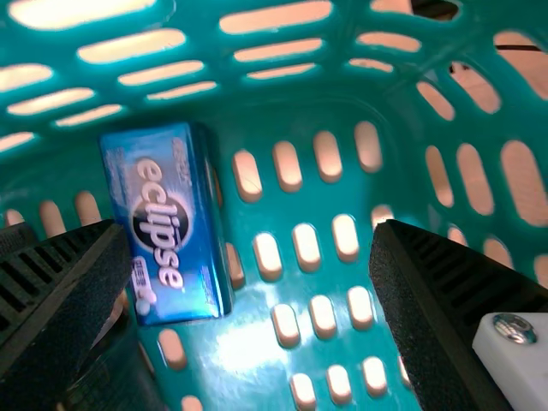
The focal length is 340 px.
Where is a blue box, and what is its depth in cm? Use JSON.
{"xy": [158, 169], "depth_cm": 12.5}
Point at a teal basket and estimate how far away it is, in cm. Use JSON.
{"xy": [421, 143], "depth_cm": 13.1}
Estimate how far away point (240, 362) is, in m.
0.16
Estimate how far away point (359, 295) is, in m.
0.16
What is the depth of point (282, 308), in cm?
15.8
